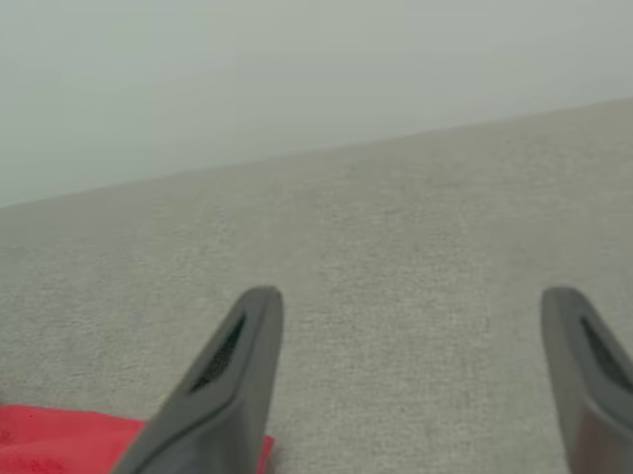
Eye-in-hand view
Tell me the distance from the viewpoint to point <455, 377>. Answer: 28.3cm.
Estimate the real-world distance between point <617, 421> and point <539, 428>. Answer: 19.1cm.
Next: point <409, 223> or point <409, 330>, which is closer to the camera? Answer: Point <409, 330>.
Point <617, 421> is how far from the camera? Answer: 7.6cm.
